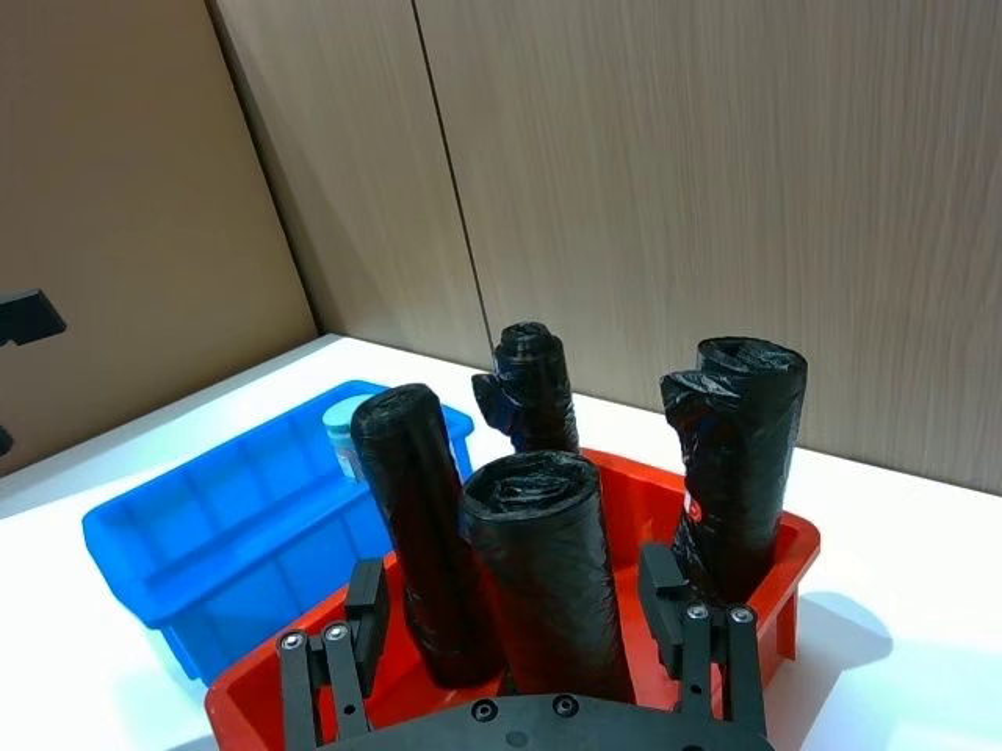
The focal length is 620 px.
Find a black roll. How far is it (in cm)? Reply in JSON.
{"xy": [534, 524], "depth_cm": 19.0}
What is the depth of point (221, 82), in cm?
82.5
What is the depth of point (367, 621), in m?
0.142
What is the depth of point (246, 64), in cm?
80.3
